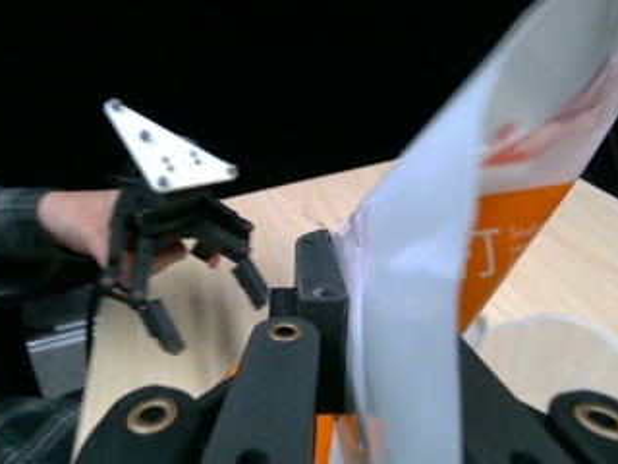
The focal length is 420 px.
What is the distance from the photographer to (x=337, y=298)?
7.9 cm

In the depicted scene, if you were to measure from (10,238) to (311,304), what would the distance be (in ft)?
1.243

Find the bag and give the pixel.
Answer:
[477, 194]

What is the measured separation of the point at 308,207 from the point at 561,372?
0.346m

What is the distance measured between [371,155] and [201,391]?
0.809 m

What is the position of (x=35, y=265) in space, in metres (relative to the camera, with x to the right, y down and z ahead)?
(-0.272, 0.034, 0.403)

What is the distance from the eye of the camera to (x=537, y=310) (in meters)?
0.378

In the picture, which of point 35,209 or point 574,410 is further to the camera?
point 35,209

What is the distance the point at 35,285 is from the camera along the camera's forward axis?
0.396m

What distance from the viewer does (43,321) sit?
1209 millimetres

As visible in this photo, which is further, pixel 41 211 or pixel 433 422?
pixel 41 211

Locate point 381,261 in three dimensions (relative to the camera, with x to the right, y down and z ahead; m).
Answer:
(0.013, 0.005, 0.075)

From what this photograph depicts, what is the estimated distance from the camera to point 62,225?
13.28 inches

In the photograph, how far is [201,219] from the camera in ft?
1.084

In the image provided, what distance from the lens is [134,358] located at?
1.230 ft

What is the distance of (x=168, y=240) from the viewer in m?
0.323

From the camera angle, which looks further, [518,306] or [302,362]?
[518,306]

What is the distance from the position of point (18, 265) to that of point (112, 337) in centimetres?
11.8
